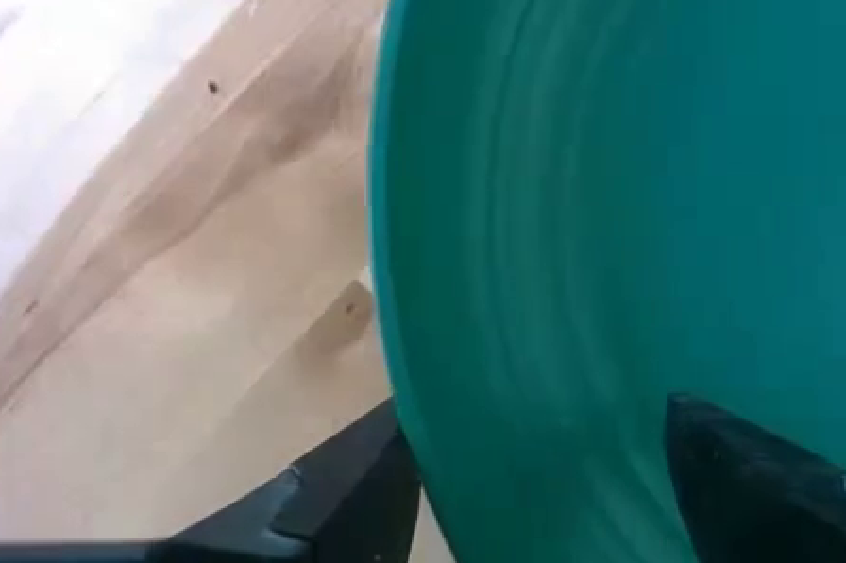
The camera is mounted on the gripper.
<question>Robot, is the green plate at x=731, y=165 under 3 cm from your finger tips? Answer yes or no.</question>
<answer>no</answer>
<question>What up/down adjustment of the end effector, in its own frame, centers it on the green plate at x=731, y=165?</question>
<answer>up: 4.1 cm</answer>
